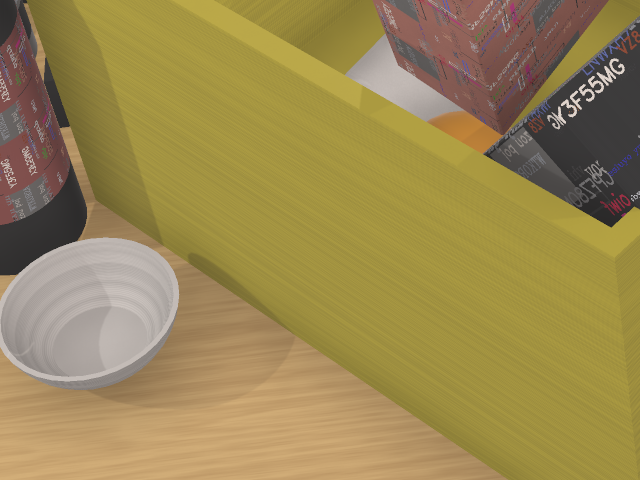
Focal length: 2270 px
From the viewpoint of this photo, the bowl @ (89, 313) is 1210mm away.
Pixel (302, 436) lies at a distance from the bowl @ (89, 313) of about 149mm.
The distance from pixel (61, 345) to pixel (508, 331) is 299mm.
